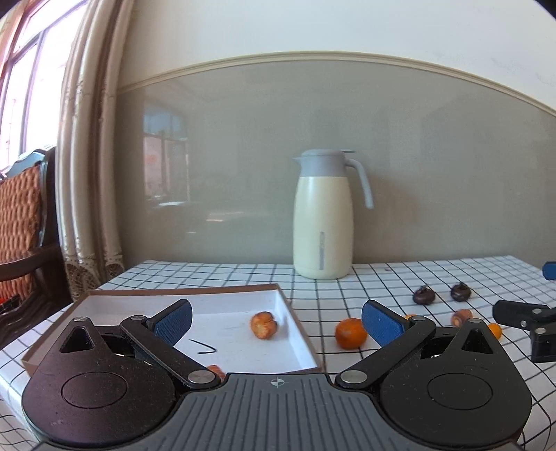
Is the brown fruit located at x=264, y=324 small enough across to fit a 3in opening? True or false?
true
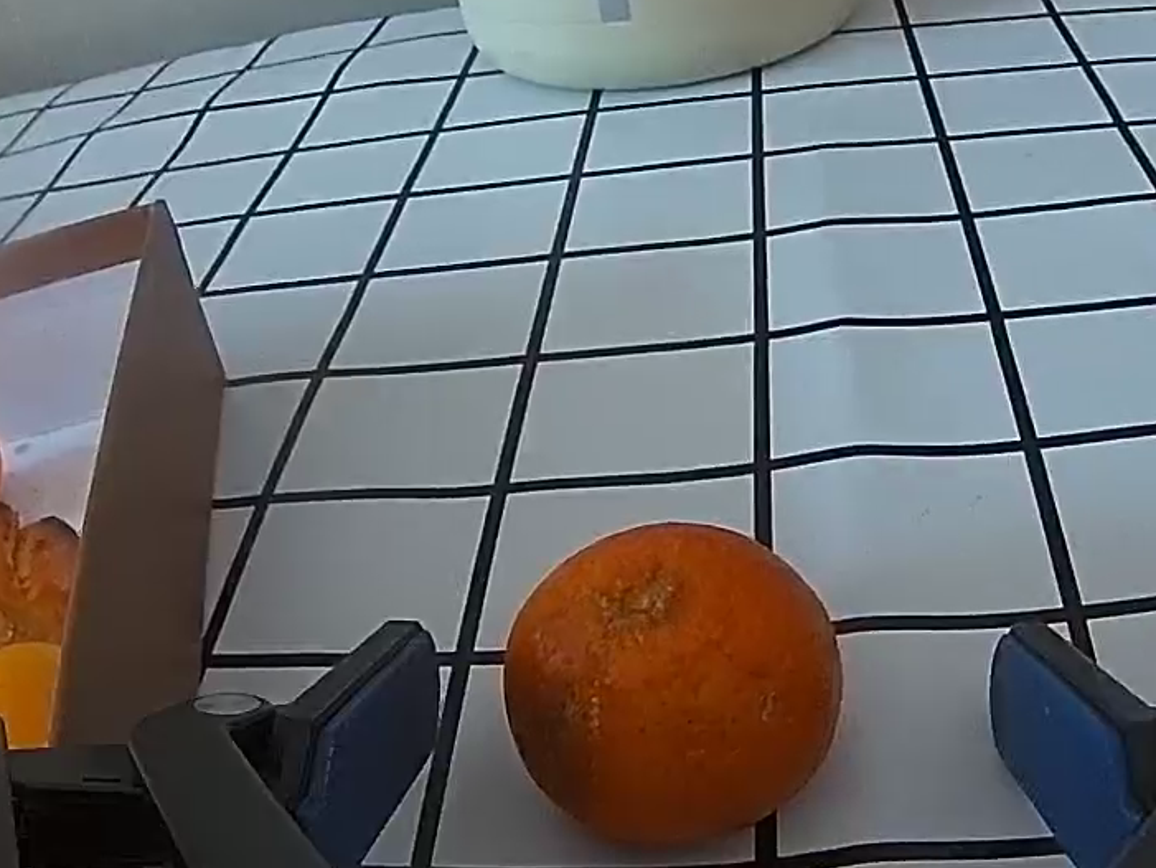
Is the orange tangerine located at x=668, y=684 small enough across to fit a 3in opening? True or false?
true
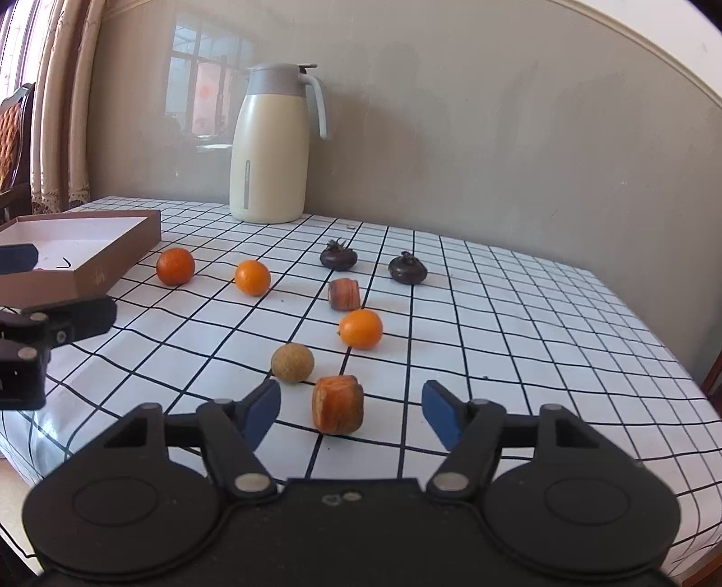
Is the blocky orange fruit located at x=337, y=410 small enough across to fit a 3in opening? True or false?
true
